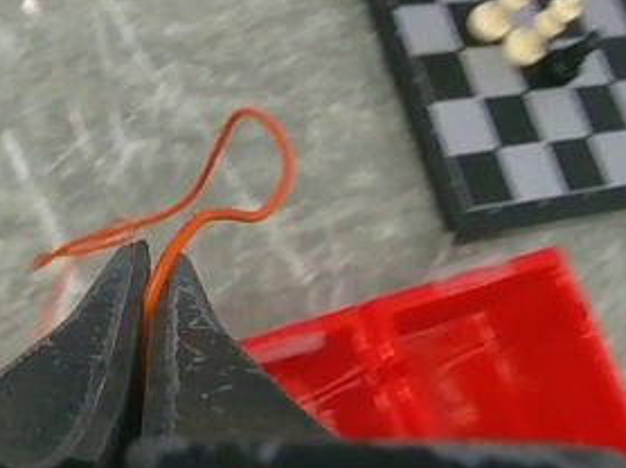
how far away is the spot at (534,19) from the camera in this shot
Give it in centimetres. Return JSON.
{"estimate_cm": 60.9}
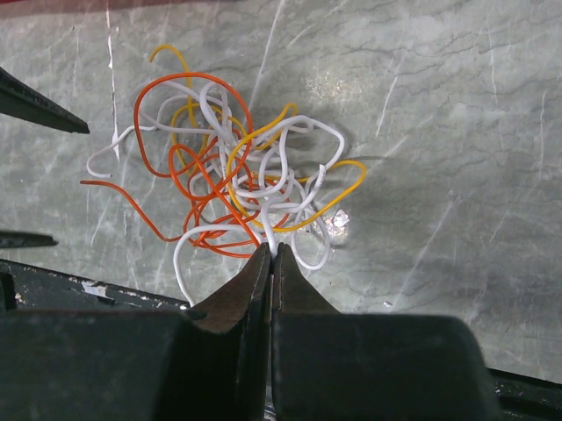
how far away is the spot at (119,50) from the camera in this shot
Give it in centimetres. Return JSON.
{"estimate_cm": 24.1}
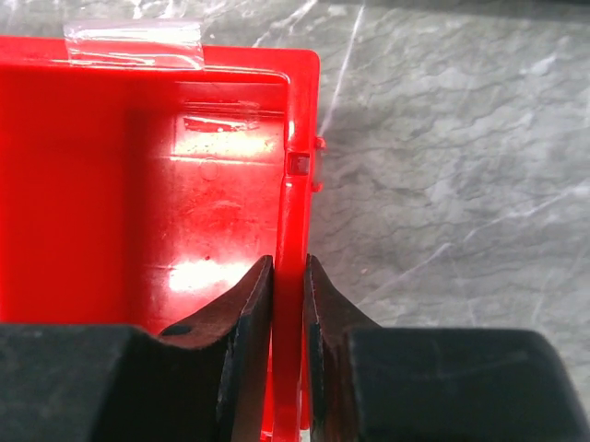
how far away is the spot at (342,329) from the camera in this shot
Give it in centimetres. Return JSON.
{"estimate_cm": 7.6}
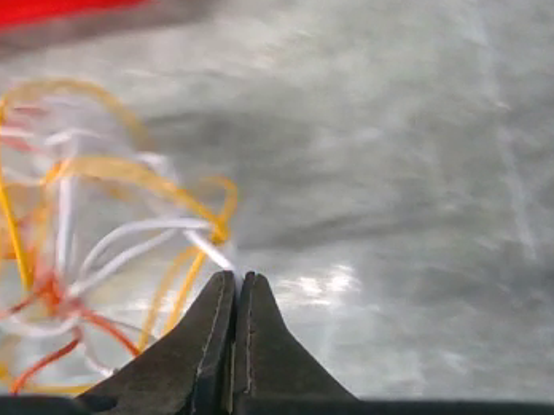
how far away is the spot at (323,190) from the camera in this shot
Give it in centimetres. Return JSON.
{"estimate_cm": 21.8}
